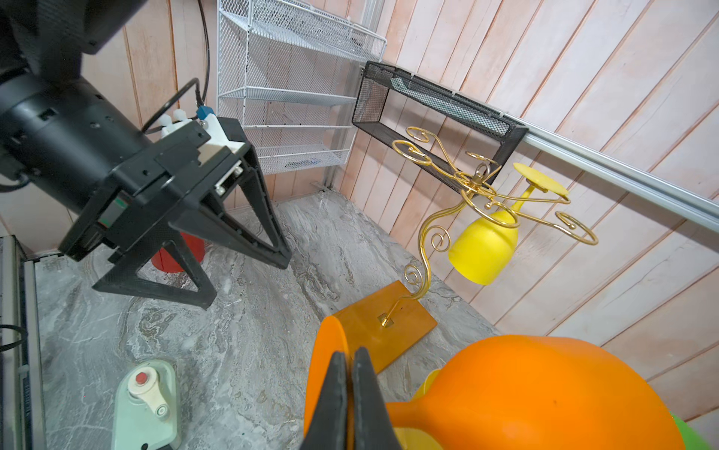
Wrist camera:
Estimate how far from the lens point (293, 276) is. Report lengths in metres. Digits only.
0.549
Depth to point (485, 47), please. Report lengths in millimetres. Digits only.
519
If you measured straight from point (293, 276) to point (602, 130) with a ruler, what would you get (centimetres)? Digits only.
63.0
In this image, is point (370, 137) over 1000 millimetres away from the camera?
no
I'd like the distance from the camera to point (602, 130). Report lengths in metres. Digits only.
0.438
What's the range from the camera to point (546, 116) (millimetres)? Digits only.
482
